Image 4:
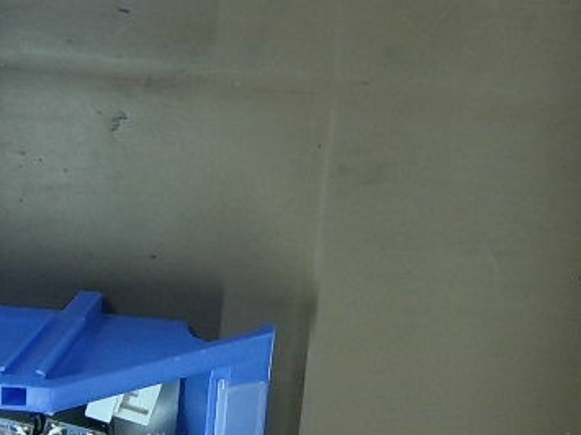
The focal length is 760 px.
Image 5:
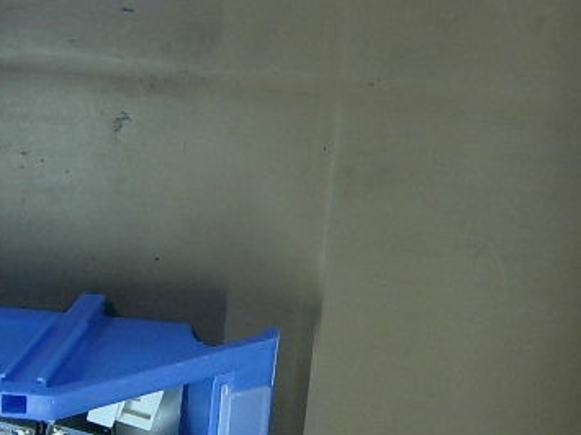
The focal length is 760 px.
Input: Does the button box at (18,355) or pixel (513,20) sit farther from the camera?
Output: Pixel (513,20)
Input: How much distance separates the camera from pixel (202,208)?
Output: Approx. 0.440 m
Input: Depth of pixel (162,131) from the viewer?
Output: Approx. 0.431 m
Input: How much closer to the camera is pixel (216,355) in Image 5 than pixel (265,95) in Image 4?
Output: 0.065 m
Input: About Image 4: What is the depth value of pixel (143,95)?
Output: Approx. 0.432 m
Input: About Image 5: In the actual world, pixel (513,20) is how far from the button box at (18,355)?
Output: Approx. 0.313 m
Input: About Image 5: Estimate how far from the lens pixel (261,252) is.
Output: Approx. 0.446 m
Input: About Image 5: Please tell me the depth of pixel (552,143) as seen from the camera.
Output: Approx. 0.434 m
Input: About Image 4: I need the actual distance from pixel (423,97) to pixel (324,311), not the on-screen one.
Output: Approx. 0.140 m
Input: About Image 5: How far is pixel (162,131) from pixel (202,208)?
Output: Approx. 0.049 m
